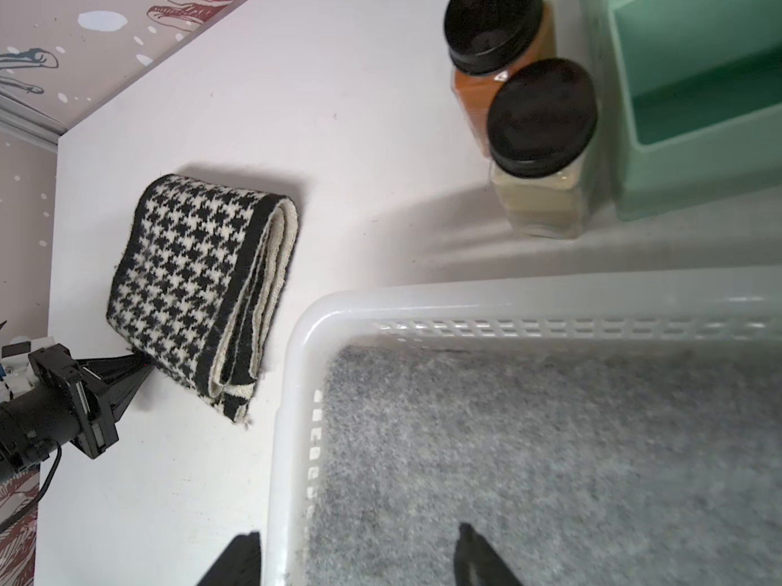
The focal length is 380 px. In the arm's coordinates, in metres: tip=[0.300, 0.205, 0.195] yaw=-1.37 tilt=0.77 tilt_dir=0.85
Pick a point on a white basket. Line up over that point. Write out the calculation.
White basket: pixel (350, 319)
Going straight down, the gripper lands at: (471, 468)
Offset right in the image ~ -0.050 m
Offset up in the image ~ 0.070 m
Image right, in the arm's axes = (cos(yaw), sin(yaw)) = (cos(-1.37), sin(-1.37)) = (0.199, -0.980)
Image up, in the arm's axes = (-sin(yaw), cos(yaw)) = (0.980, 0.199)
Move = offset right * image right + offset up * image up = -0.050 * (0.199, -0.980) + 0.070 * (0.980, 0.199) = (0.059, 0.063) m
Target = tip + move = (0.300, 0.205) + (0.059, 0.063) = (0.359, 0.268) m
Length of the move = sqrt(0.059**2 + 0.063**2) = 0.086 m
Lined up before moving (within 0.02 m)? 0.086 >= 0.02, so no
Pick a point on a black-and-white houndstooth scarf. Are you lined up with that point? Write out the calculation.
Black-and-white houndstooth scarf: pixel (200, 276)
Going straight down, the gripper lands at: (471, 468)
Offset right in the image ~ -0.253 m
Offset up in the image ~ 0.133 m
Image right, in the arm's axes = (cos(yaw), sin(yaw)) = (cos(-1.37), sin(-1.37)) = (0.199, -0.980)
Image up, in the arm's axes = (-sin(yaw), cos(yaw)) = (0.980, 0.199)
Move = offset right * image right + offset up * image up = -0.253 * (0.199, -0.980) + 0.133 * (0.980, 0.199) = (0.080, 0.274) m
Target = tip + move = (0.300, 0.205) + (0.080, 0.274) = (0.380, 0.479) m
Length of the move = sqrt(0.080**2 + 0.274**2) = 0.285 m
Lined up (within 0.02 m)? 0.285 >= 0.02, so no
